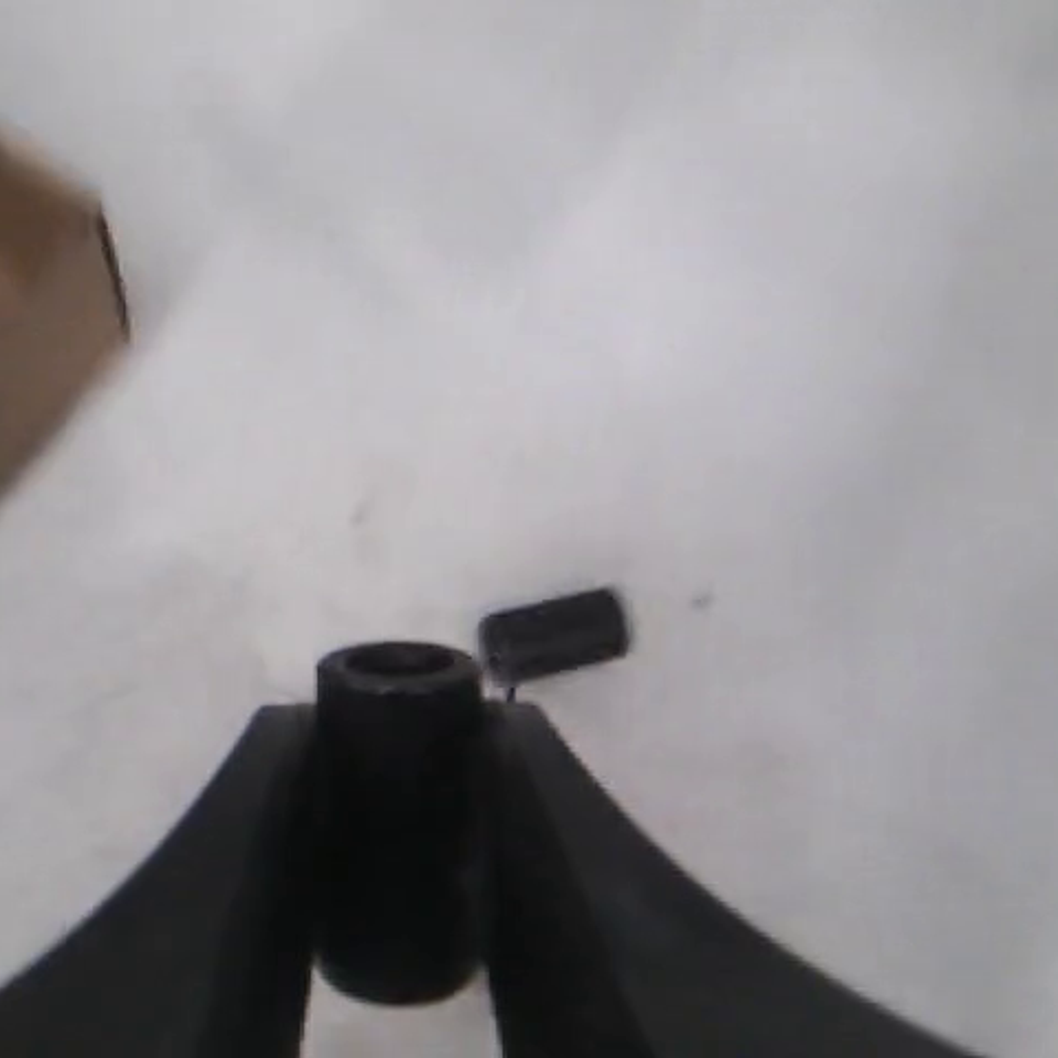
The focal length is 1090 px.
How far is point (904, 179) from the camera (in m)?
0.44
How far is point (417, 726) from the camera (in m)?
0.10
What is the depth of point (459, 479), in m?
0.34
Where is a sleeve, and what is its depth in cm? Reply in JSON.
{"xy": [397, 849], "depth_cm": 10.5}
